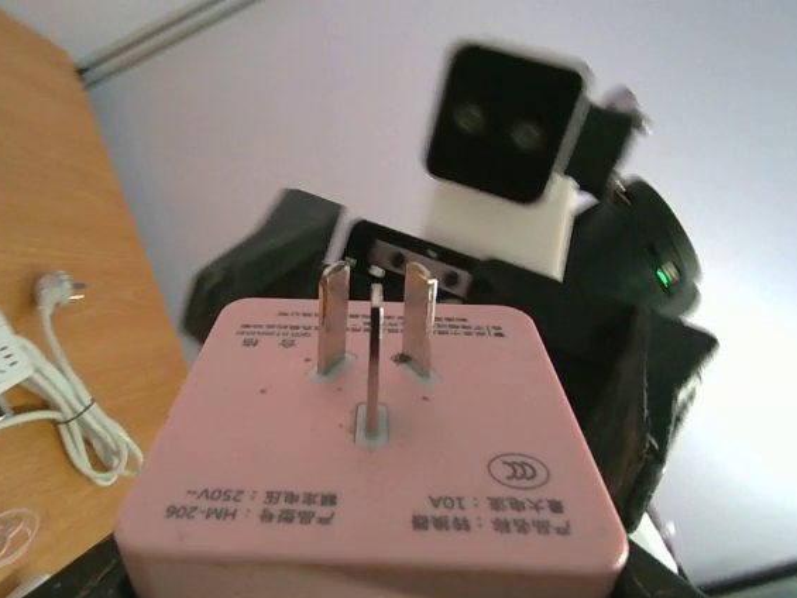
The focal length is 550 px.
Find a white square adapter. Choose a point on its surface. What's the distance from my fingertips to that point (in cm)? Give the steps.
Where the fingertips would meet: at (365, 530), depth ≈ 9.5 cm
White square adapter: at (368, 497), depth ≈ 7.0 cm
Ahead = object depth - fingertip depth = 7.0 - 9.5 = -2.5 cm
Right of the fingertips ≈ 0.0 cm
Down from the fingertips ≈ -1.3 cm
Distance = √(ahead² + right² + down²) = √((-2.5)² + 0.0² + (-1.3)²) = 2.8 cm
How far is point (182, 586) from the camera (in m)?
0.07
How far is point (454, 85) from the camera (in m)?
0.17
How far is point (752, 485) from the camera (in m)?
0.73
